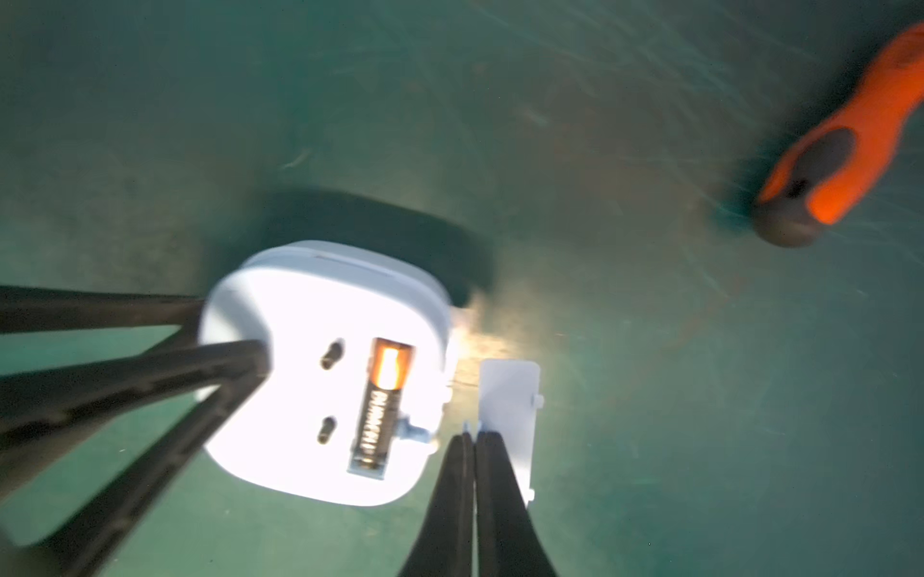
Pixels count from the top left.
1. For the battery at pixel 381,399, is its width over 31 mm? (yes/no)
no
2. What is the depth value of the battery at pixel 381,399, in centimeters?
11.7 cm.
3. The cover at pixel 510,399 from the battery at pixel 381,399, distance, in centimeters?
Roughly 5.0 cm.
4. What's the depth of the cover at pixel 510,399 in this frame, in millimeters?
It's about 94 mm away.
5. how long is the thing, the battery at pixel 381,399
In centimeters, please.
5.2 cm.
